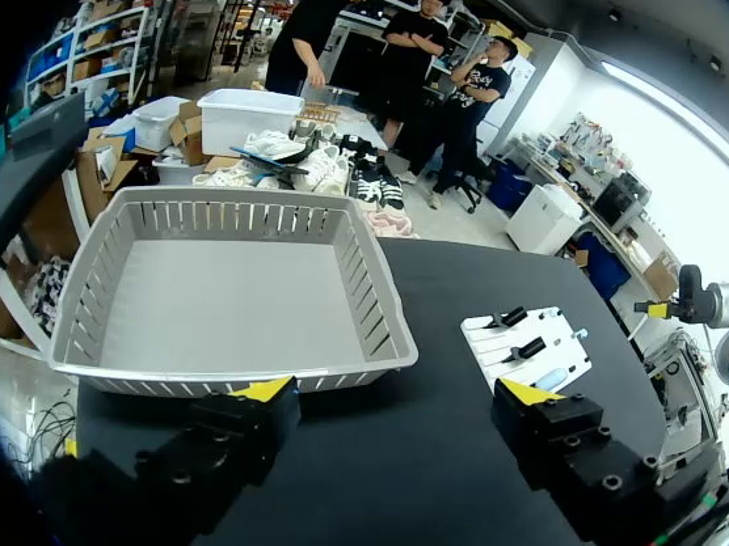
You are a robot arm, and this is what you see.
Q: I want to know how far the grey slatted box at x=197, y=376 is from the camera.
A: Approximately 6.4 in
Q: What's the z-distance of the spot at pixel x=414, y=300 from the camera?
A: Approximately 15.2 in
Q: Ranking the spot at pixel x=206, y=359 and the board at x=557, y=341 by distance from the camera, which comes out farther?
A: The board at x=557, y=341
Q: Camera-to-spot at pixel x=328, y=430 range?
A: Approximately 9.1 in
Q: The board at x=557, y=341 from the spot at pixel x=188, y=145, distance?
A: Approximately 69.1 in
Q: Looking at this photo, what's the depth of the spot at pixel x=379, y=276?
A: Approximately 11.3 in
Q: Give me the range from the camera to the spot at pixel x=483, y=193.
A: Approximately 122.1 in
